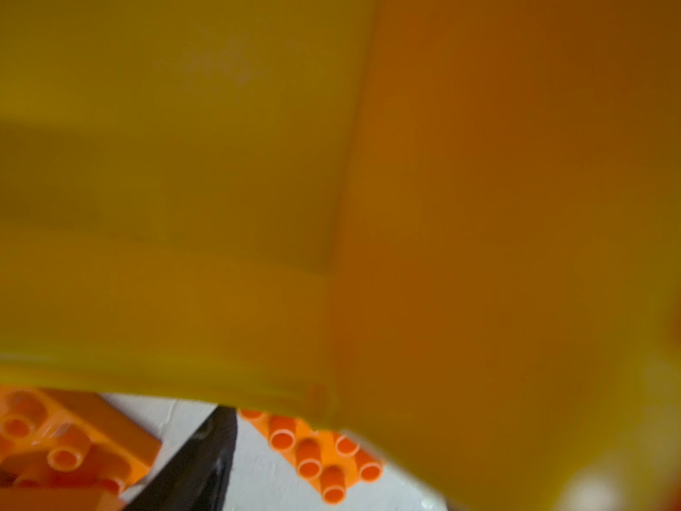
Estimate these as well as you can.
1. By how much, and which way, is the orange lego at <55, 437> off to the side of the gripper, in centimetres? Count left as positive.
8.8
